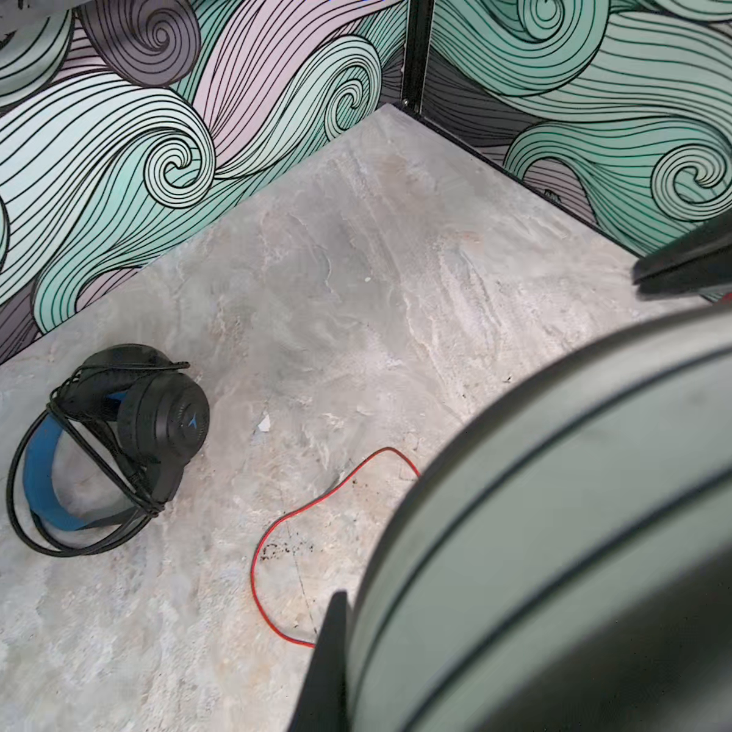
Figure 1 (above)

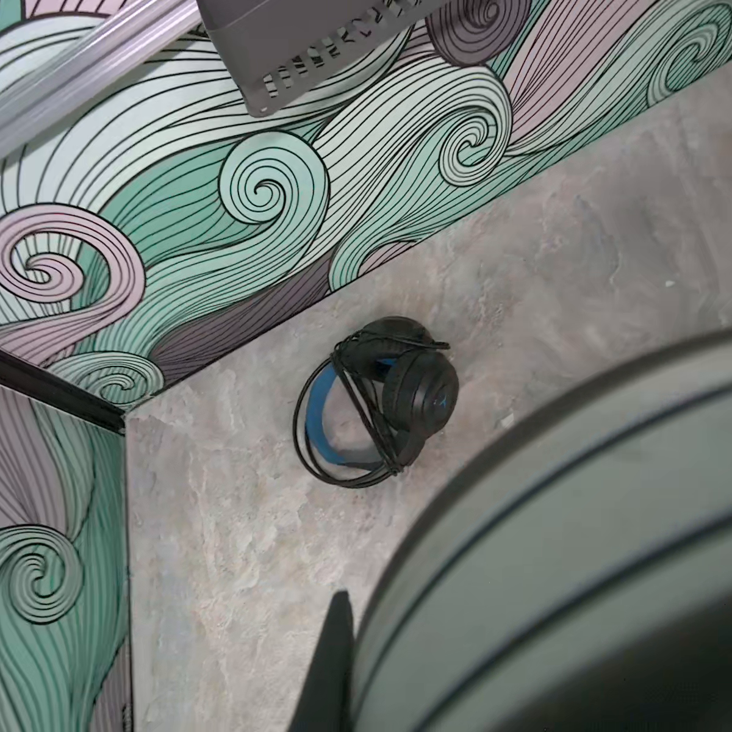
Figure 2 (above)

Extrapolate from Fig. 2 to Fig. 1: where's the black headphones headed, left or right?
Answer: left
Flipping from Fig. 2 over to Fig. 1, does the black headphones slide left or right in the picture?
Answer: left
